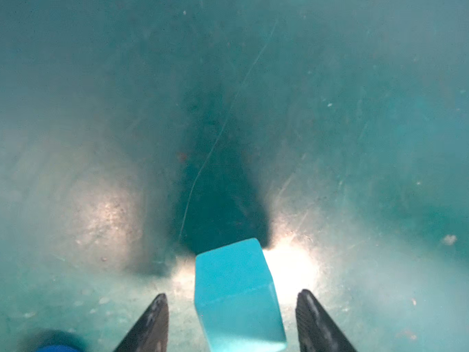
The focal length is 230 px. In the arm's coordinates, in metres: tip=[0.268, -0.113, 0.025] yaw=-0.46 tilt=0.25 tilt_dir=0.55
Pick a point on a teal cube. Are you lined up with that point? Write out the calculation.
Teal cube: pixel (238, 299)
Spot straight below the gripper: (229, 305)
Error right in the picture ≈ 0.002 m
Error up in the picture ≈ 0.012 m
Picture right, in the arm's axes = (cos(yaw), sin(yaw)) = (cos(-0.46), sin(-0.46)) = (0.896, -0.444)
Picture up, in the arm's axes = (-sin(yaw), cos(yaw)) = (0.444, 0.896)
Move = error right × picture right + error up × picture up = 0.002 × (0.896, -0.444) + 0.012 × (0.444, 0.896) = (0.007, 0.010) m
New position = tip + move = (0.268, -0.113) + (0.007, 0.010) = (0.275, -0.103) m
Distance to move = √(0.007² + 0.010²) = 0.012 m
Lined up (within 0.02 m)? 0.012 < 0.02, so yes
